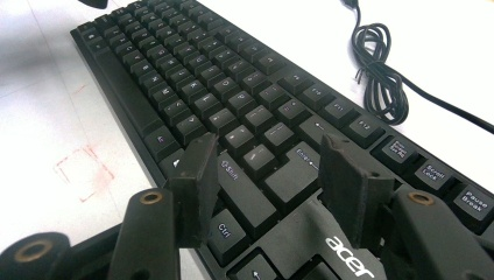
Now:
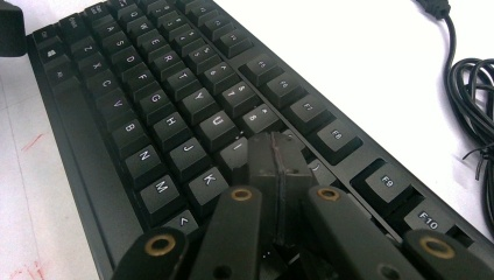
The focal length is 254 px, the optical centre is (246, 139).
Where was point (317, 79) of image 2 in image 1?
[268, 45]
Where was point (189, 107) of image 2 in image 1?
[182, 55]
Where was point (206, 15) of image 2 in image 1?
[194, 9]
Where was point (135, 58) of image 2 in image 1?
[147, 34]
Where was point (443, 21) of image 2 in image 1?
[355, 8]
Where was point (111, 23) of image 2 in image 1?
[130, 18]
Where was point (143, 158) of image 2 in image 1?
[154, 80]
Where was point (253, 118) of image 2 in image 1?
[221, 56]
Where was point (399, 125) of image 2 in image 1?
[319, 65]
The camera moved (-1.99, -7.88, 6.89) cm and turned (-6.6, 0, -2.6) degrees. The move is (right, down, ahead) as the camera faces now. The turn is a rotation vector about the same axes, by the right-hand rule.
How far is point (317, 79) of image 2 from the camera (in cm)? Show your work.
Same point in image 1: (268, 45)
Lens distortion: small
Without the rotation = (268, 45) rotated by (6.6, 0, 2.6) degrees = (274, 11)
Disparity in y = 11 - 79 = -68 px
Pixels from centre = 11 - 139 = -128 px
Depth = (focal length * move down - pixels from centre * move ahead) / disparity = (254 * (-7.88) - (-128) * 6.89) / (-68) = (-2001.52 - (-881.92)) / (-68) = -1119.6 / (-68) = 16.5 cm
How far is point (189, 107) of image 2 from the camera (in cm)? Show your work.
Same point in image 1: (182, 55)
Lens distortion: small
Without the rotation = (182, 55) rotated by (6.6, 0, 2.6) degrees = (184, 18)
Disparity in y = 18 - 107 = -89 px
Pixels from centre = 18 - 139 = -121 px
Depth = (focal length * move down - pixels from centre * move ahead) / disparity = (254 * (-7.88) - (-121) * 6.89) / (-89) = (-2001.52 - (-833.69)) / (-89) = -1167.83 / (-89) = 13.1 cm
